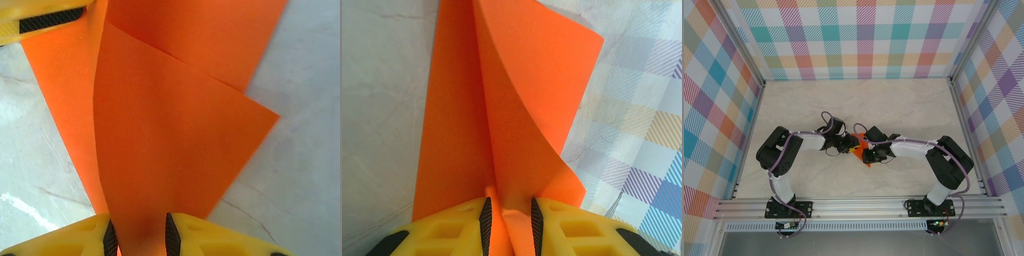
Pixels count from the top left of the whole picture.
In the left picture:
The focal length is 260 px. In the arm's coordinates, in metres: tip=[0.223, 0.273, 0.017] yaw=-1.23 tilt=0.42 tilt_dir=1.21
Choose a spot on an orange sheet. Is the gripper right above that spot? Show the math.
Orange sheet: pixel (180, 120)
Where the gripper would land: (141, 226)
Gap right in the picture ≈ 0.013 m
Gap up in the picture ≈ 0.039 m
Picture right, in the arm's axes = (cos(yaw), sin(yaw)) = (cos(-1.23), sin(-1.23)) = (0.334, -0.942)
Picture up, in the arm's axes = (-sin(yaw), cos(yaw)) = (0.942, 0.334)
Move = gap right * picture right + gap up * picture up = 0.013 * (0.334, -0.942) + 0.039 * (0.942, 0.334) = (0.041, 0.001) m
Target = tip + move = (0.223, 0.273) + (0.041, 0.001) = (0.264, 0.274) m
Length of the move = sqrt(0.041^2 + 0.001^2) = 0.041 m
Lined up (within 0.02 m)? 0.041 >= 0.02, so no
